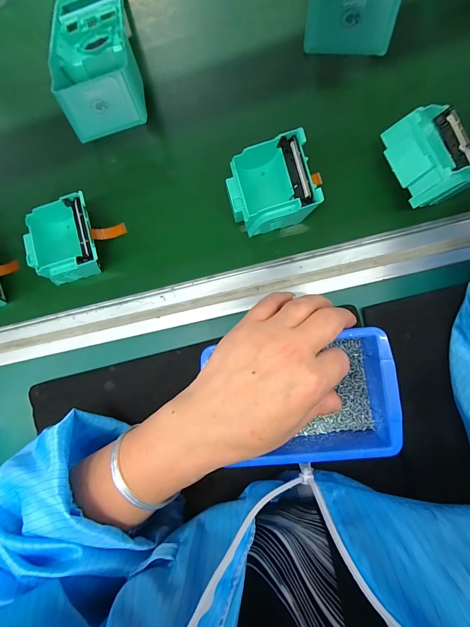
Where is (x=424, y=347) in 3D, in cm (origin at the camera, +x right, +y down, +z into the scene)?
(17.2, 3.1, 27.7)

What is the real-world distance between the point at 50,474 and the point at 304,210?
0.290m

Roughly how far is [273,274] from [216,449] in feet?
0.571

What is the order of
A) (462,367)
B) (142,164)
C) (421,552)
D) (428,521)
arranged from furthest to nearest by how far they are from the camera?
(142,164) → (462,367) → (428,521) → (421,552)

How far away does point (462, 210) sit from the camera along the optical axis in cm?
28.6

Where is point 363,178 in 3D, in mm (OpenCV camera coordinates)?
(130, -137, 308)

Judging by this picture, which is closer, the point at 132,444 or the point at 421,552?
the point at 421,552

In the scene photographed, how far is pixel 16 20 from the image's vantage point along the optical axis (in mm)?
380

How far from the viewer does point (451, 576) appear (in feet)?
0.503

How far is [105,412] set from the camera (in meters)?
0.321

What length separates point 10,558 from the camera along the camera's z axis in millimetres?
204

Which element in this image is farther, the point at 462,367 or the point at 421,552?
the point at 462,367

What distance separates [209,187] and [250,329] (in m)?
0.222

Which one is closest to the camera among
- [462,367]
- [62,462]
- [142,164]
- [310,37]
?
[62,462]

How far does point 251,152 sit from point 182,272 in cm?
16.2

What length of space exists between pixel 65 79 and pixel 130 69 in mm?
90

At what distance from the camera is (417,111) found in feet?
0.811

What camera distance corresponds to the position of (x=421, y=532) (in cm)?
17.8

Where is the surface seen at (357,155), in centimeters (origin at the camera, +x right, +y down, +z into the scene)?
(12.6, -16.1, 31.1)

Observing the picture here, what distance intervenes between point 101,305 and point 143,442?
0.176 meters

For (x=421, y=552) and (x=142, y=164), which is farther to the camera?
(x=142, y=164)

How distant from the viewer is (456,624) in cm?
13.3

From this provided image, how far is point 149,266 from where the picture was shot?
37.3cm
